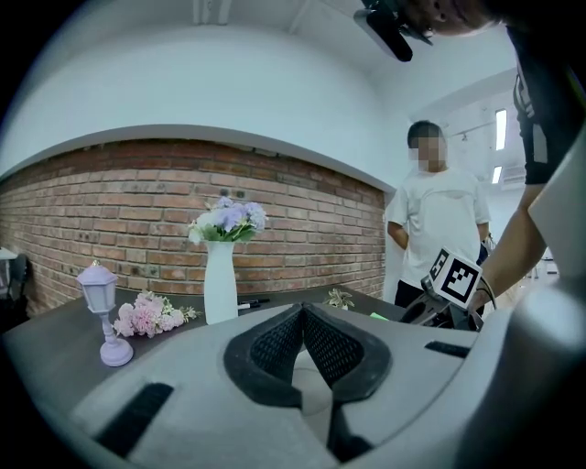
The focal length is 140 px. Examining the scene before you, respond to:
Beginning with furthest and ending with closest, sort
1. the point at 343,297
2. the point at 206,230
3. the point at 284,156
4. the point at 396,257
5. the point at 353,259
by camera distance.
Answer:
the point at 396,257, the point at 353,259, the point at 284,156, the point at 343,297, the point at 206,230

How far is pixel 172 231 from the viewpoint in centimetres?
45.0

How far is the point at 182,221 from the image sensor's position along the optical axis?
18.48 inches

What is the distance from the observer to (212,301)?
30.5 centimetres

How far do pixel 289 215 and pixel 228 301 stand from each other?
0.46 metres

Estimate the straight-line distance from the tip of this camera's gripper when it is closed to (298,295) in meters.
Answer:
0.54

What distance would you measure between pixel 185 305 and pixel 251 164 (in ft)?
2.13

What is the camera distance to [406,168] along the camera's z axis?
0.82 metres

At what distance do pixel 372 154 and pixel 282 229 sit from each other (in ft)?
2.53

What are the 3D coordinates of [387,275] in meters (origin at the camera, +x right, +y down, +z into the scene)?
(0.705, 0.320, 0.954)

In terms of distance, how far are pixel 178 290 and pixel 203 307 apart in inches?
6.72

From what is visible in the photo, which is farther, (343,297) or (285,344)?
(343,297)

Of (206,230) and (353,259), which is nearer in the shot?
(206,230)

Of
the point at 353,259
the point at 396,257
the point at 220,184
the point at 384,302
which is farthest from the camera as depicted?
the point at 396,257

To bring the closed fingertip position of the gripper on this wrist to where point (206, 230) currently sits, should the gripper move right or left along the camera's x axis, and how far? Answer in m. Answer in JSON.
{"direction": "left", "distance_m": 0.223}

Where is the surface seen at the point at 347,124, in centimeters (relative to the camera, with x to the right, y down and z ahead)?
(30.9, -69.0, 70.1)

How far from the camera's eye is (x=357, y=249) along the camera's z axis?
2.796 ft

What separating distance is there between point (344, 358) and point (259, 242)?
0.58 m

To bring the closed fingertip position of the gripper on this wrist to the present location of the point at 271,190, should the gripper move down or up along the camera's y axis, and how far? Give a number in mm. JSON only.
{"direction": "up", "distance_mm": 266}

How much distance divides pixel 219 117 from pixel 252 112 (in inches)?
5.61

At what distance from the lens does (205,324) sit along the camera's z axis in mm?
302

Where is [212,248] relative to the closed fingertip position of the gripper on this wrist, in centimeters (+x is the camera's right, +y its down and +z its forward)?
(-22.4, -1.7, 21.0)

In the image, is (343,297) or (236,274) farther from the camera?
(236,274)

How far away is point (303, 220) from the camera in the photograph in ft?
2.29

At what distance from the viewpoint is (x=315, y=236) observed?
0.72 meters

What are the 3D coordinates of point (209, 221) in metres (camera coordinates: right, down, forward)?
(-0.207, -0.031, 0.291)

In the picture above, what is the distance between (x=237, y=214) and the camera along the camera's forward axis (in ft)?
1.03
